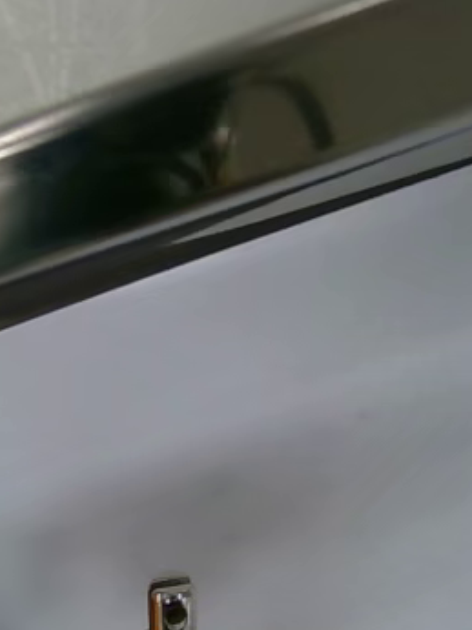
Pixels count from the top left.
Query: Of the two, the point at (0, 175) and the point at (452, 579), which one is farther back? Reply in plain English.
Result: The more distant is the point at (452, 579).
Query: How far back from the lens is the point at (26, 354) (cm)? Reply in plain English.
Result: The depth is 9.9 cm.
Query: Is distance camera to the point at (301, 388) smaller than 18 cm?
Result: Yes
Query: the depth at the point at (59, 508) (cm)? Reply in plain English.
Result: Looks like 10.8 cm.
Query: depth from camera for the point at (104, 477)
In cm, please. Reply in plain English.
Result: About 10.7 cm from the camera.
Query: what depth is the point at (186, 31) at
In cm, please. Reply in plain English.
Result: About 9.1 cm.
